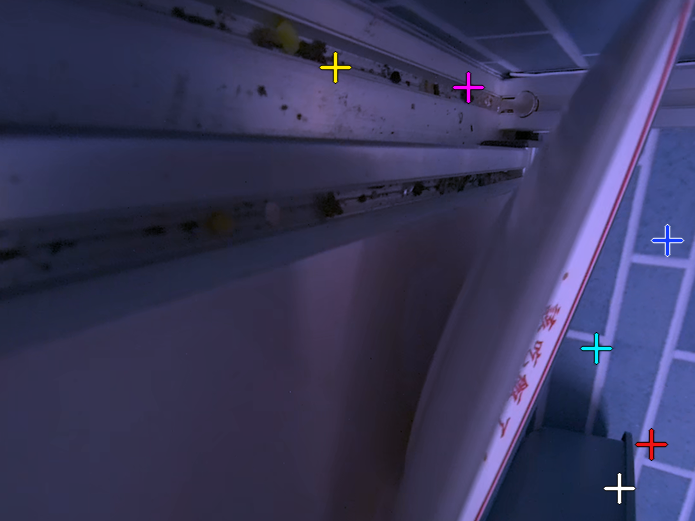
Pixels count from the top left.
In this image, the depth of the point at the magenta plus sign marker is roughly 25 centimeters.
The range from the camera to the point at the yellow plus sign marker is 16 centimeters.
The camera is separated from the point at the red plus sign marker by 31 centimeters.
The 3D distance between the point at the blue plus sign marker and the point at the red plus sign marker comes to 15 centimeters.
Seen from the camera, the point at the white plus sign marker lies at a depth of 22 centimeters.
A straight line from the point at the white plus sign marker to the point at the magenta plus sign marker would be 23 centimeters long.
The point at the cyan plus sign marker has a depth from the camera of 32 centimeters.
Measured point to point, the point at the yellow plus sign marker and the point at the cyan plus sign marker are 29 centimeters apart.
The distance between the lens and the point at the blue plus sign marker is 29 centimeters.
